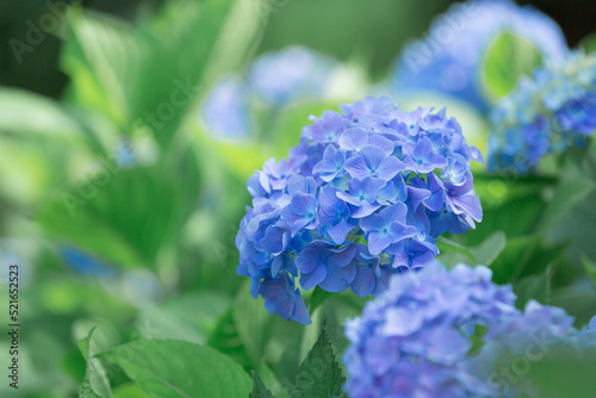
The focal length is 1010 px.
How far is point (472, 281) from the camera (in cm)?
50.6
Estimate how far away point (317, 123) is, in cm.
59.4
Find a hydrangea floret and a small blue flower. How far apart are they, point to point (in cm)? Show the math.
Hydrangea floret: at (355, 203), depth ≈ 54.0 cm
Small blue flower: at (373, 165), depth ≈ 54.7 cm
Offset across the image ≈ 2.3 cm
Depth offset = 54.7 − 54.0 = 0.7 cm
Distance = √(offset across the image² + depth offset²) = √(2.3² + 0.7²) = 2.4 cm
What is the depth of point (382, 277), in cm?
54.9
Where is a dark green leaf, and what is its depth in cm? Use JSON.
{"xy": [184, 317], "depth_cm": 74.9}
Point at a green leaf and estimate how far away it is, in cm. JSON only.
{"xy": [122, 212], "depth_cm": 81.6}
